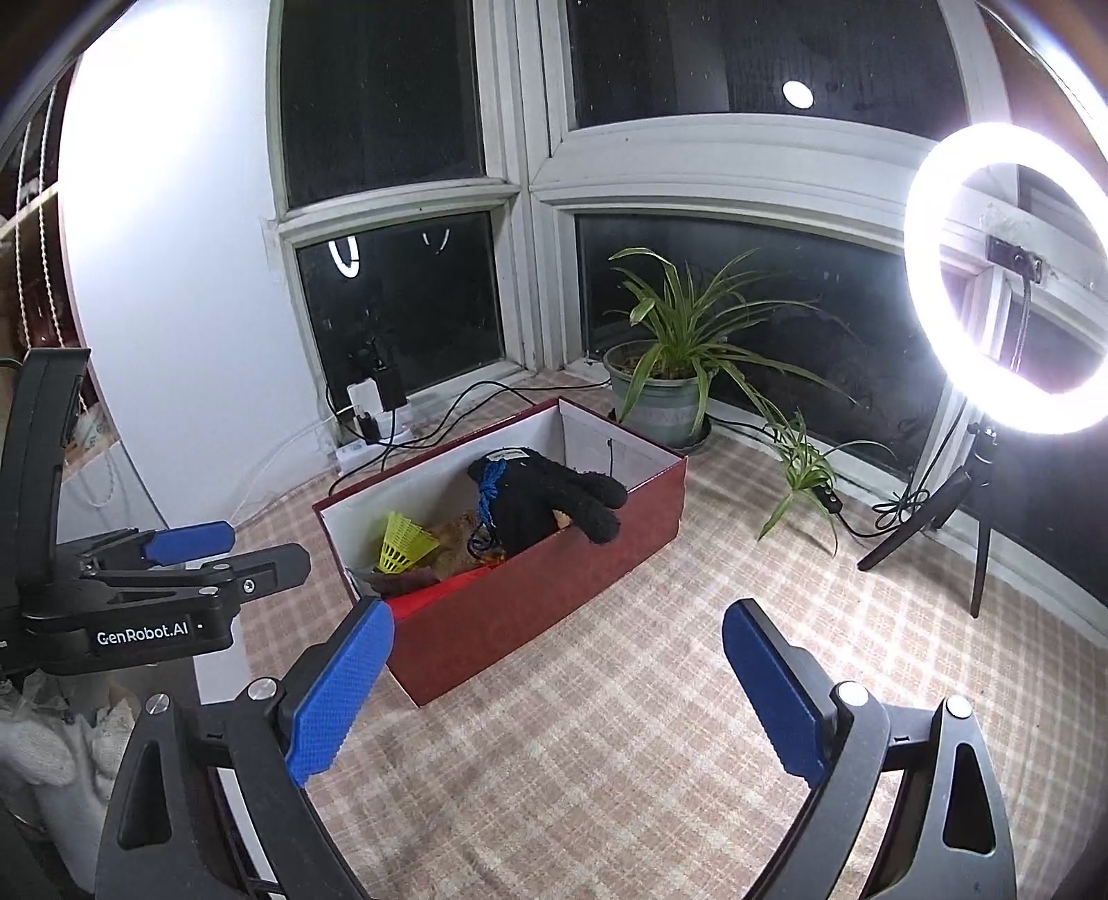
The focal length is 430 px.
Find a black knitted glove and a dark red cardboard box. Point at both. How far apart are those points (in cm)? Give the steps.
Black knitted glove: pixel (548, 499), depth: about 33.6 cm
Dark red cardboard box: pixel (555, 610), depth: about 35.0 cm
Offset across the image: about 9.4 cm
Depth offset = 35.0 - 33.6 = 1.4 cm
Distance = sqrt(offset across the image^2 + depth offset^2) = sqrt(9.4^2 + 1.4^2) = 9.5 cm
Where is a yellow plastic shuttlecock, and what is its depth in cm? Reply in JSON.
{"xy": [402, 544], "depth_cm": 38.6}
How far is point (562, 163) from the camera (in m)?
0.55
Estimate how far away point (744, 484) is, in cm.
49.7
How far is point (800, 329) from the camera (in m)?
0.47
